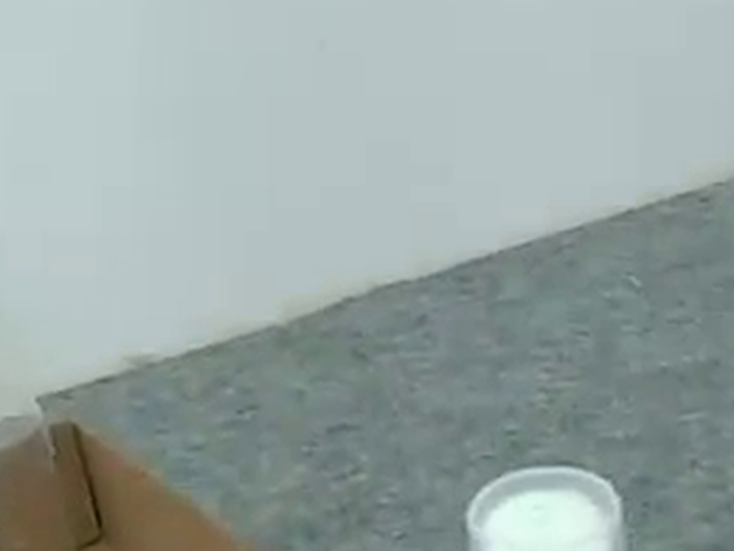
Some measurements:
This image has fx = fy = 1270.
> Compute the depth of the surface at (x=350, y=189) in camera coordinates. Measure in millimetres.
Approximately 634 mm.
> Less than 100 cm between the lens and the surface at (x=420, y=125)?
yes
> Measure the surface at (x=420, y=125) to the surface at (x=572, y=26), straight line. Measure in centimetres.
About 10.3 cm.
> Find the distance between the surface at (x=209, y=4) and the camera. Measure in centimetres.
Close to 56.7 cm.
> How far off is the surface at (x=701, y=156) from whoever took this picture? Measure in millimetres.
Its depth is about 761 mm.
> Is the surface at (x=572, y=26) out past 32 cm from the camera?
yes
